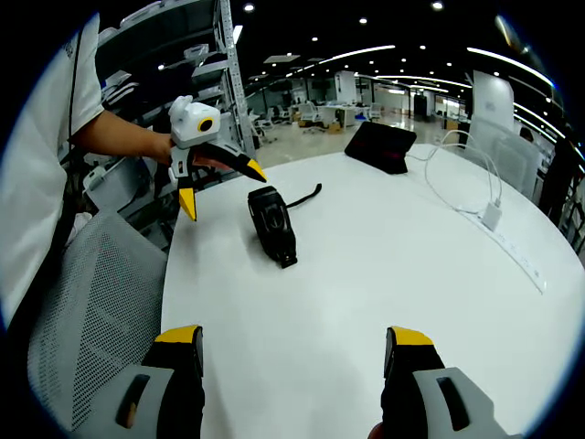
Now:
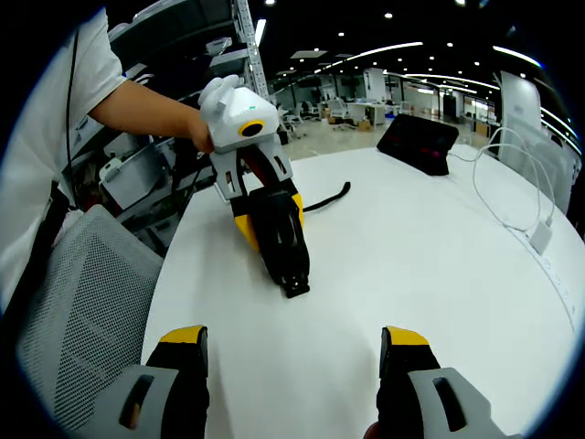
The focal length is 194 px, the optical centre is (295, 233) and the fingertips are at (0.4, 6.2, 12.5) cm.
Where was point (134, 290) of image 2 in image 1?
[145, 283]
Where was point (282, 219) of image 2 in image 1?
[276, 210]
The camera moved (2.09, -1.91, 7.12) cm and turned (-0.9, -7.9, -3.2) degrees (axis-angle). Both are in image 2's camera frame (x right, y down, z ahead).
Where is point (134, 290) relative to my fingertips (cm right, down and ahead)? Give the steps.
Match in image 1: (145, 283)
Lens distortion: too large to triangulate
Depth by eye: about 19.8 cm
Right of the camera: about -23.1 cm
Down from the camera: about 8.2 cm
From the fingertips = (right, down, depth) - fingertips = (-23.1, 8.2, 19.8) - (0.4, 6.2, 12.5) = (-23.5, 2.0, 7.3) cm
Would the fingertips close on that exact spot? no
